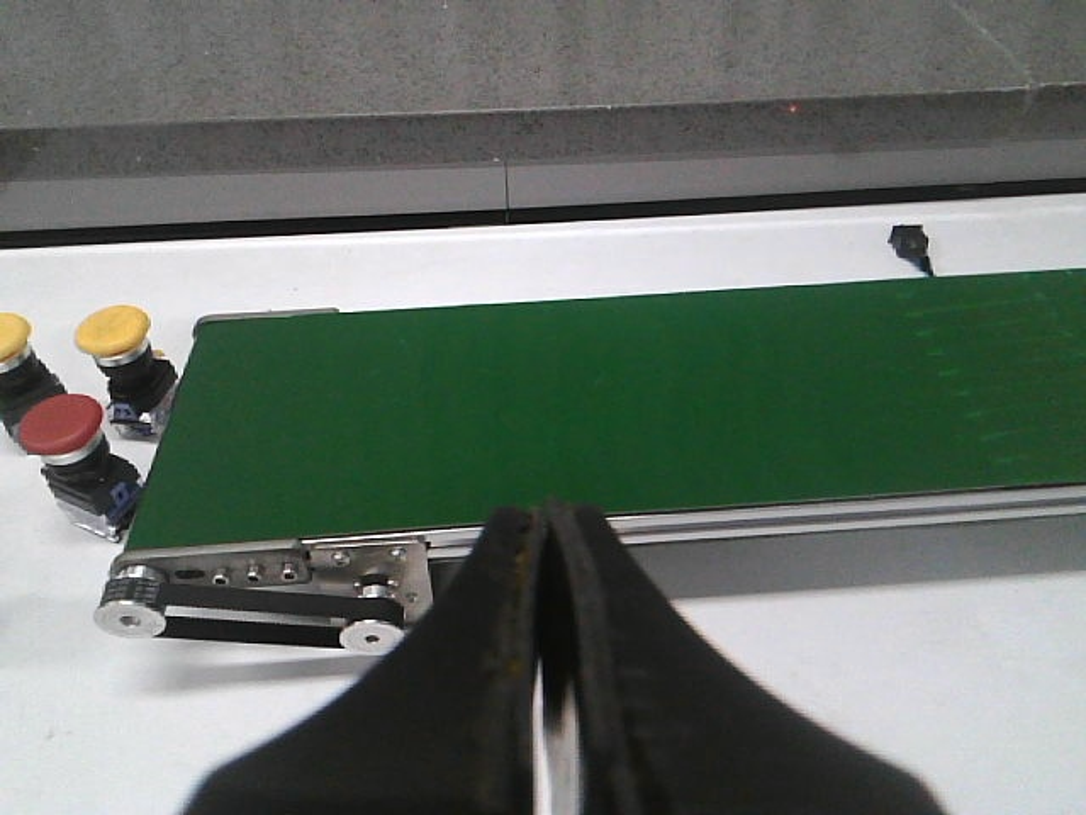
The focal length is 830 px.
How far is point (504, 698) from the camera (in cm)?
7.0
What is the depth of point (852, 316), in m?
0.457
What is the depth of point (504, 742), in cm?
6.4
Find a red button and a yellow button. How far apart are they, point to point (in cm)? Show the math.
Red button: pixel (61, 423), depth ≈ 40.1 cm
Yellow button: pixel (114, 330), depth ≈ 45.2 cm
Gap in the image plane ≈ 4.7 cm
Depth gap = 45.2 - 40.1 = 5.1 cm
Straight-line distance = sqrt(gap in the image plane^2 + depth gap^2) = sqrt(4.7^2 + 5.1^2) = 6.9 cm
